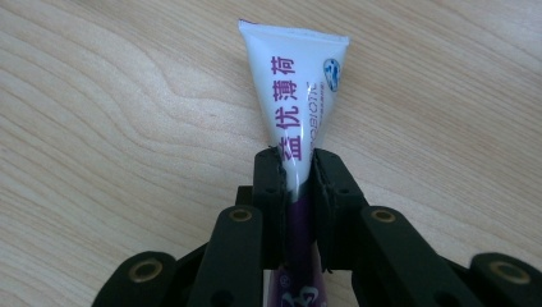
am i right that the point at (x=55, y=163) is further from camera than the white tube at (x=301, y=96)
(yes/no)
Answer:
yes
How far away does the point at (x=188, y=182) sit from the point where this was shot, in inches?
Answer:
4.9 in
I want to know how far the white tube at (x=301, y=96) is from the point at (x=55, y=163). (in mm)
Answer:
117 mm
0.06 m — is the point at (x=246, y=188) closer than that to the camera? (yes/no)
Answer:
no
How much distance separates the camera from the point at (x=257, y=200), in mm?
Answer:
75 mm
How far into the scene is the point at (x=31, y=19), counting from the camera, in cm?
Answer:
13.7 cm
